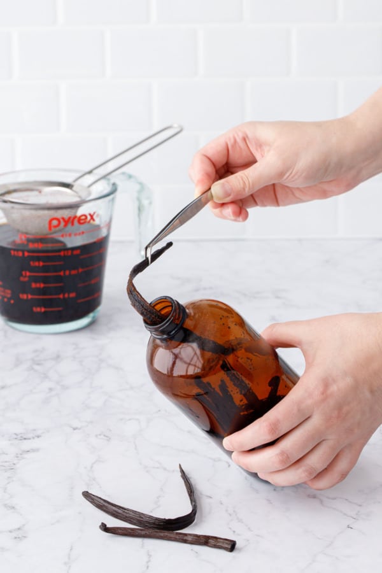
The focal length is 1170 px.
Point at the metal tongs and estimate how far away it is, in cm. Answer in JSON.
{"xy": [179, 220], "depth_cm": 110.6}
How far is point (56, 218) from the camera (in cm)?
131.1
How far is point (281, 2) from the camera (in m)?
1.632
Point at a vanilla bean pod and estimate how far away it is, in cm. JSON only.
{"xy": [172, 536], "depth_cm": 100.8}
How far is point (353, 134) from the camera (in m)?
1.279
